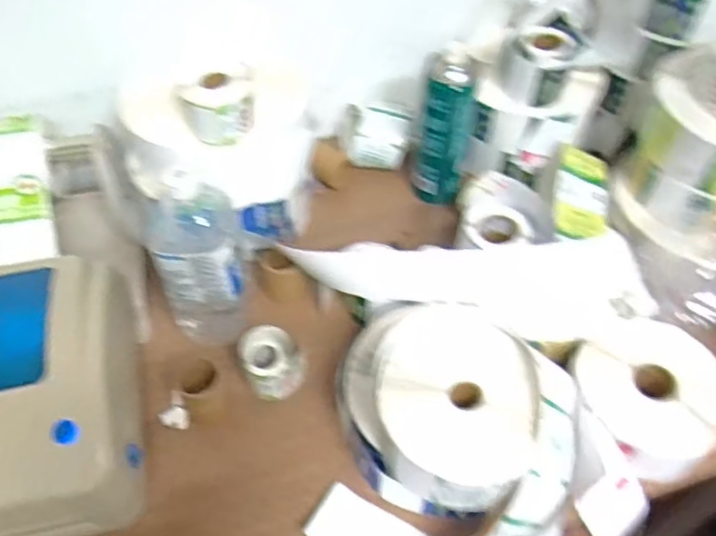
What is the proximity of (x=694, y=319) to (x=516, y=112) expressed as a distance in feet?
1.004

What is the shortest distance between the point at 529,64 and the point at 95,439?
1.957 ft

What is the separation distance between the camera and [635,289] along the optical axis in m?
0.663

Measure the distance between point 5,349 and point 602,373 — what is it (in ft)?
1.749

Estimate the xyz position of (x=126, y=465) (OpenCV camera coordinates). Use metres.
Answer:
(-0.191, 0.163, 0.537)

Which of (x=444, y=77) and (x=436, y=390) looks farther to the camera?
(x=444, y=77)

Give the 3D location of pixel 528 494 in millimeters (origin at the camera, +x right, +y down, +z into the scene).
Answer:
(145, 194, 555)

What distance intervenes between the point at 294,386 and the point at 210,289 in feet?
0.447

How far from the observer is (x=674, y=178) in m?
0.703

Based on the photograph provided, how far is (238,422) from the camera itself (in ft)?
2.151

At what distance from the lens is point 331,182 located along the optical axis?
0.860 meters

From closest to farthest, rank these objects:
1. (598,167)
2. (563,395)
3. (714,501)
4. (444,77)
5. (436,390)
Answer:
(436,390), (563,395), (444,77), (598,167), (714,501)

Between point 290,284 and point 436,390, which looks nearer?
point 436,390

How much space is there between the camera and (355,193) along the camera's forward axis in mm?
864

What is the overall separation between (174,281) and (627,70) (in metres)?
0.582

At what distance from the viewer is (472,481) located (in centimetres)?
51.3

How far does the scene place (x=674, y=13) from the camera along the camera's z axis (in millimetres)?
737

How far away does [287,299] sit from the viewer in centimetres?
72.4

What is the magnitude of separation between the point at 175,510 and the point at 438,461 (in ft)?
0.847

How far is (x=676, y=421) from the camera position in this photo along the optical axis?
612mm

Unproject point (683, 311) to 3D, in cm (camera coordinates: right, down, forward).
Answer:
(32.5, 4.3, 64.7)

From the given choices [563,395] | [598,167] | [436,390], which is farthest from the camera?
[598,167]

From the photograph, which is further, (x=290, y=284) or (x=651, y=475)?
(x=290, y=284)
